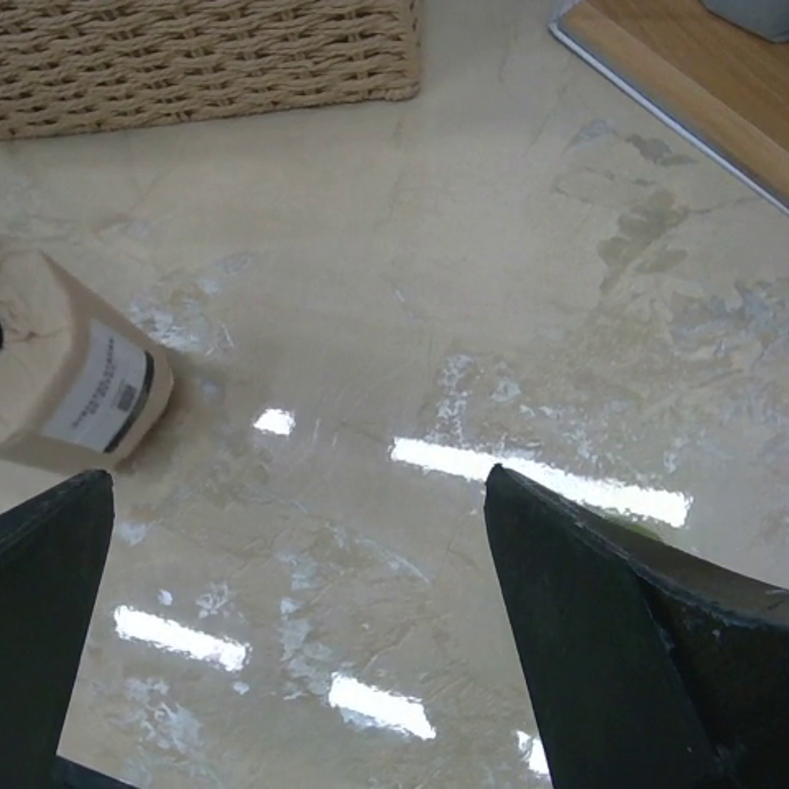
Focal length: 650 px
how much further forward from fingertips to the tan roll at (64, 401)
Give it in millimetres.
about 113 millimetres
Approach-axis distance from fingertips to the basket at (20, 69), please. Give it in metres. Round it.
about 0.36 metres
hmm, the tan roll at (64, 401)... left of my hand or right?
left
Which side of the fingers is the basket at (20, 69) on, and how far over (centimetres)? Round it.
left by 19 centimetres
